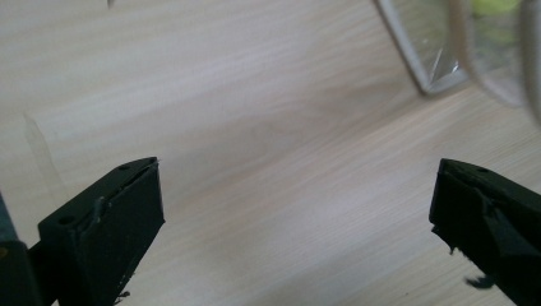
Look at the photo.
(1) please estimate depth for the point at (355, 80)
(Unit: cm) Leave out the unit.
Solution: 22.8
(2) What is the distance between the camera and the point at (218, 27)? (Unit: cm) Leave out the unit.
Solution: 21.4
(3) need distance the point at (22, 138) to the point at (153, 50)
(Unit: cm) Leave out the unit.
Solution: 10.7
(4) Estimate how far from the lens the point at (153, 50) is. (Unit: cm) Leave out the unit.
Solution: 20.5
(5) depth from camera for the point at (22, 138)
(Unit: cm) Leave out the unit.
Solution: 18.7
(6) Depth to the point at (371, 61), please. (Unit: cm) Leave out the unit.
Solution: 23.2
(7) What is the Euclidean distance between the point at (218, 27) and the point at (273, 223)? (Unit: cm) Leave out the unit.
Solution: 15.7
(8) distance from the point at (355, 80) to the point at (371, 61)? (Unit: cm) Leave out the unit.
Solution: 2.3
